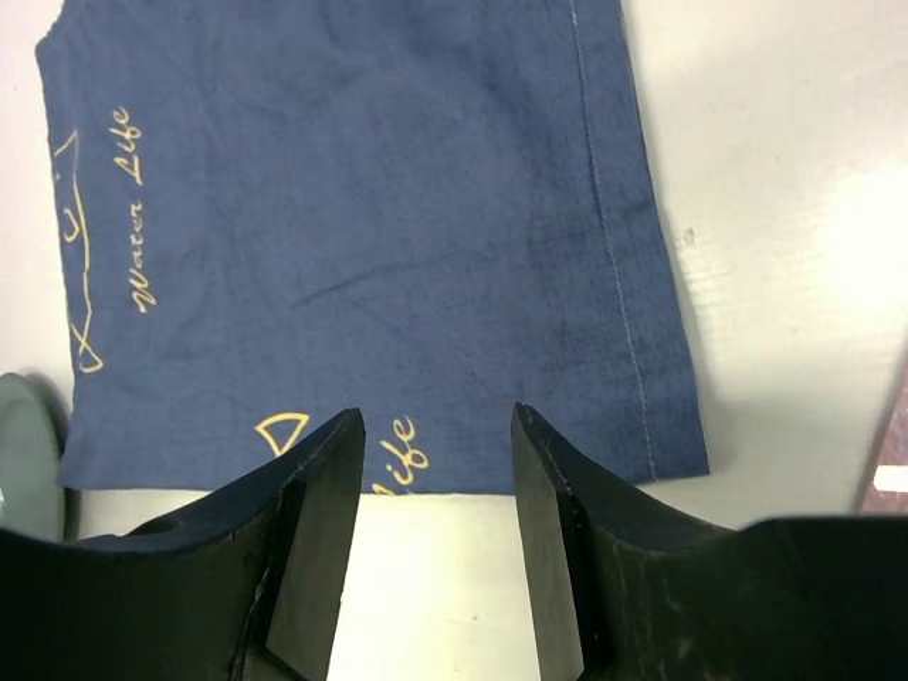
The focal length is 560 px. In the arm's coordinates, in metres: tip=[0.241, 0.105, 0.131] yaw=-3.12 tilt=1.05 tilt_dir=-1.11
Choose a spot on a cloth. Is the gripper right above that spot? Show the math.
Cloth: pixel (379, 206)
Spot straight below the gripper: (592, 394)
Offset right in the image ≈ -0.115 m
Offset up in the image ≈ 0.097 m
Image right, in the arm's axes = (cos(yaw), sin(yaw)) = (cos(-3.12), sin(-3.12)) = (-1.000, -0.022)
Image up, in the arm's axes = (-sin(yaw), cos(yaw)) = (0.022, -1.000)
Move = offset right × image right + offset up × image up = -0.115 × (-1.000, -0.022) + 0.097 × (0.022, -1.000) = (0.117, -0.094) m
Goal = tip + move = (0.241, 0.105) + (0.117, -0.094) = (0.358, 0.011) m
Distance to move = √(0.117² + (-0.094)²) = 0.150 m
Lined up (within 0.02 m)? 0.150 ≥ 0.02, so no
